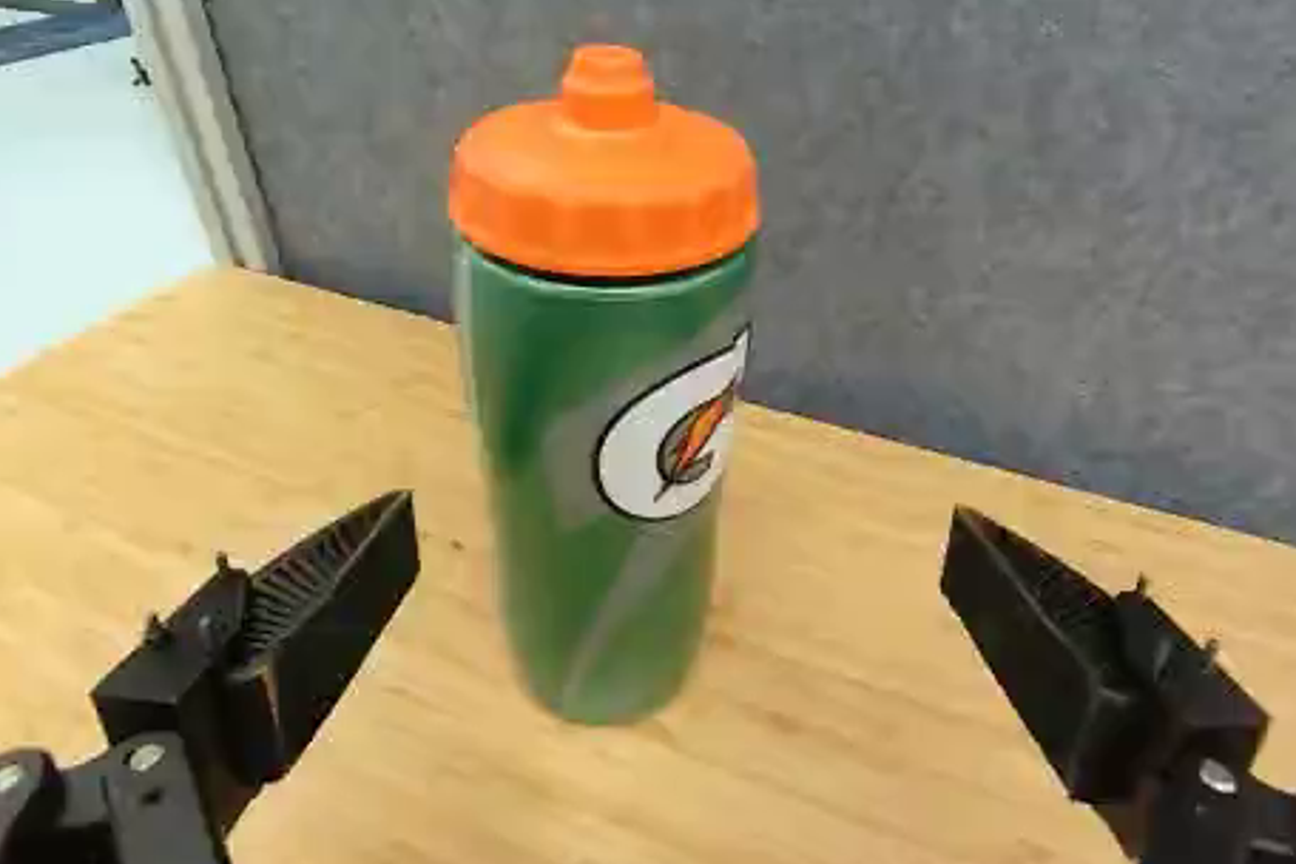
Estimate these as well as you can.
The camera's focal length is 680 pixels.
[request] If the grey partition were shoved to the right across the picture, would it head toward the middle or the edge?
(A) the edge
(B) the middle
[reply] A
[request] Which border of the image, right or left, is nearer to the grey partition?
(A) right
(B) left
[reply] A
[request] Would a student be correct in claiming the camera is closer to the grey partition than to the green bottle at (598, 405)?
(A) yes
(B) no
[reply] B
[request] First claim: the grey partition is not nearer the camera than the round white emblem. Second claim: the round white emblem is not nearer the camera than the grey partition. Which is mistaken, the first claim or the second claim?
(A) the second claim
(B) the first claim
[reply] A
